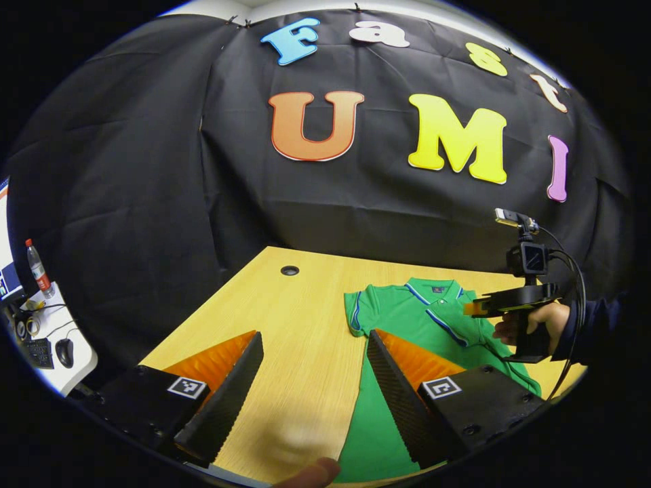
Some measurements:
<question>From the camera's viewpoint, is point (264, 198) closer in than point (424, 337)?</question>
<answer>no</answer>
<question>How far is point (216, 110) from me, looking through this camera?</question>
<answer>about 544mm</answer>
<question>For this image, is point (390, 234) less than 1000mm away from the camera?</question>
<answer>yes</answer>
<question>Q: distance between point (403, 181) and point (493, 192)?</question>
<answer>about 312mm</answer>
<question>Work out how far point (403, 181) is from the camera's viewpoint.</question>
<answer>about 584mm</answer>
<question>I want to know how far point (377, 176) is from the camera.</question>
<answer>about 601mm</answer>
